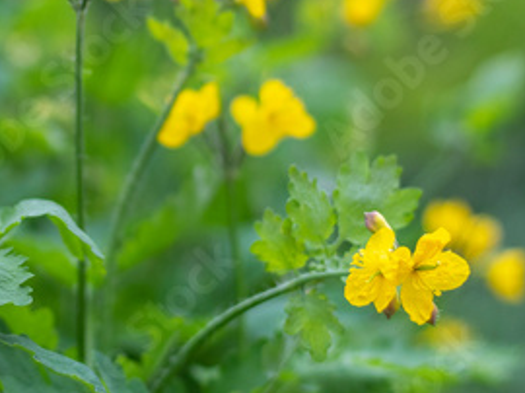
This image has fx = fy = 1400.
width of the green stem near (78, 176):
0.2 cm
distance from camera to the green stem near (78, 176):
33.6 cm
